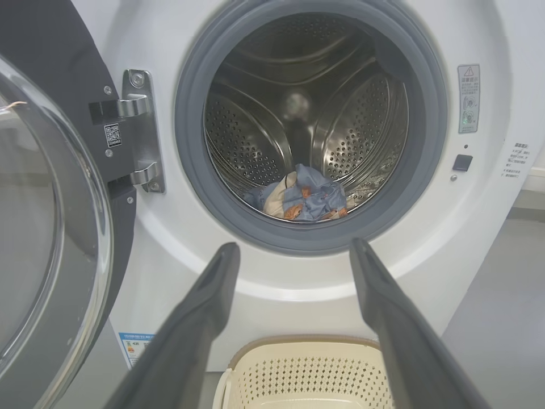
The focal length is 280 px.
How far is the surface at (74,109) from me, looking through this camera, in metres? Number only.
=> 0.217
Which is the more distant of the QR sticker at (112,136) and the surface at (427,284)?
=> surface at (427,284)
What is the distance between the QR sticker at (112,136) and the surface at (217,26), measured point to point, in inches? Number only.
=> 5.5
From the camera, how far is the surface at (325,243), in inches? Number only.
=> 15.7
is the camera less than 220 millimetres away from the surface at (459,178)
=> no
